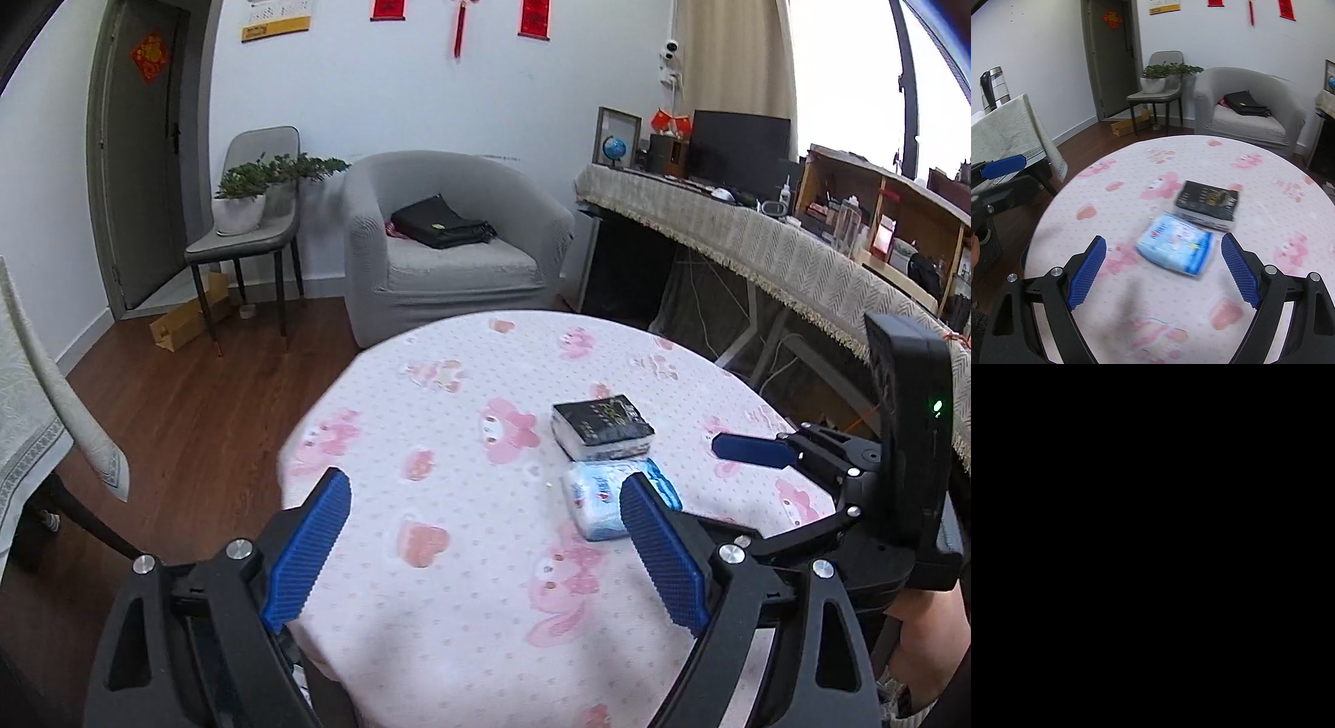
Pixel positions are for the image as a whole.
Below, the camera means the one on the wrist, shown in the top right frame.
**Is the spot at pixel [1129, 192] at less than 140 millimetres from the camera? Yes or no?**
no

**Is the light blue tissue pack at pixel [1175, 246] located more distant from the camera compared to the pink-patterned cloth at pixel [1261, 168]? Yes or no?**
no

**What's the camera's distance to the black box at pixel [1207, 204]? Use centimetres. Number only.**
18.5

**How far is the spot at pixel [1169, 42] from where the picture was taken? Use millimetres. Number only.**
1236

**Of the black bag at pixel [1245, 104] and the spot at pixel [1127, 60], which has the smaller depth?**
black bag at pixel [1245, 104]

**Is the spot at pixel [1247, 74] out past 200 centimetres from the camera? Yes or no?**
no

